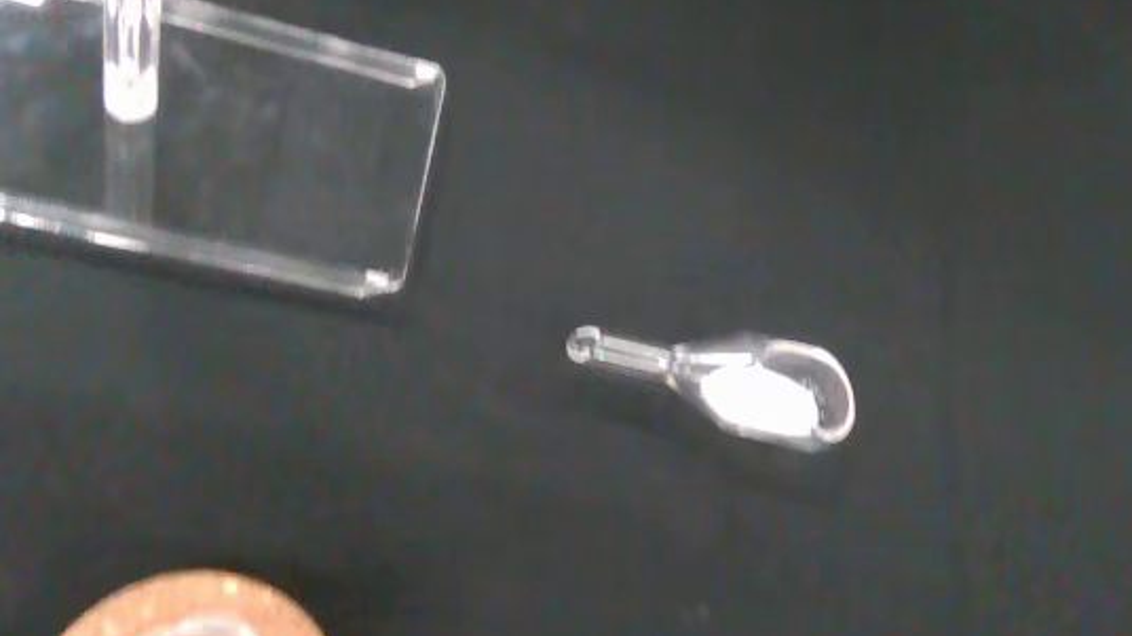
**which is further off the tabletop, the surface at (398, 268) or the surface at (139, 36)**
The surface at (139, 36)

